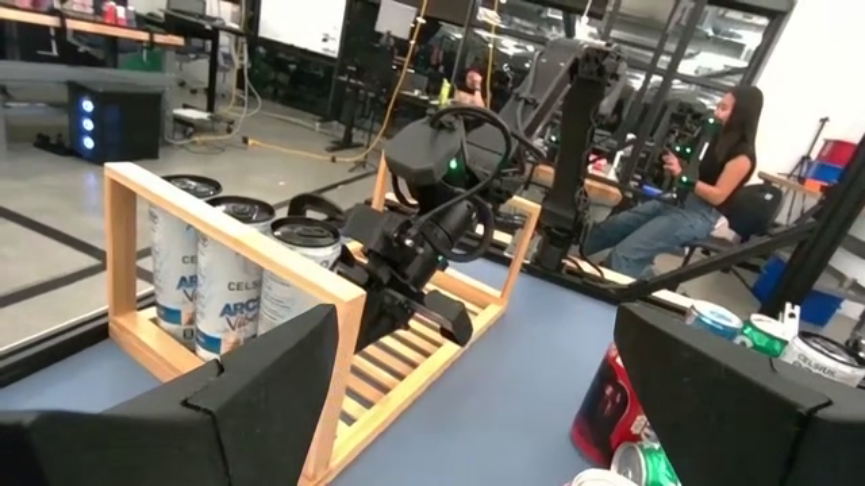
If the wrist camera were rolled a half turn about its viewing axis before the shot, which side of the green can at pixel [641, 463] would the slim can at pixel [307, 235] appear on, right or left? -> right
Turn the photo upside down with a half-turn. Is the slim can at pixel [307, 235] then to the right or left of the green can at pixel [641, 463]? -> right
